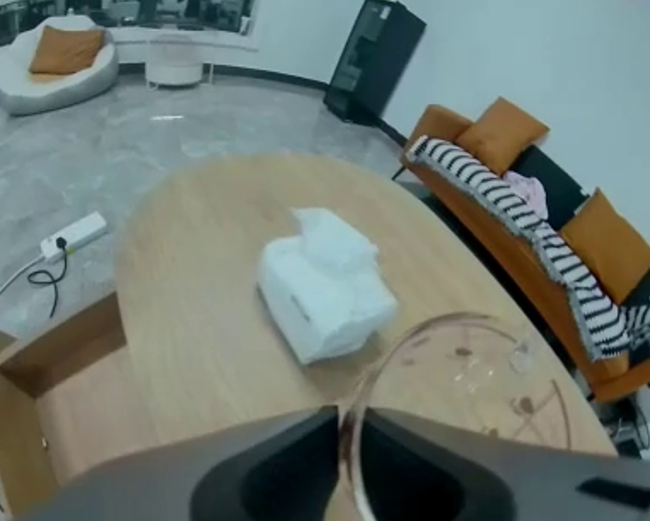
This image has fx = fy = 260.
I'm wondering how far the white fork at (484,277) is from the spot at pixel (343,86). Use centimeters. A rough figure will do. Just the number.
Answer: No white fork visible
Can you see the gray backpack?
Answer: Nope
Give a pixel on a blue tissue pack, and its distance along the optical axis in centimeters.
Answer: Not in frame
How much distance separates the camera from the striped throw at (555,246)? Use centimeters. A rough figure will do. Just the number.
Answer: 93
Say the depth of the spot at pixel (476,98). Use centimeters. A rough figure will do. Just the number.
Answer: 155
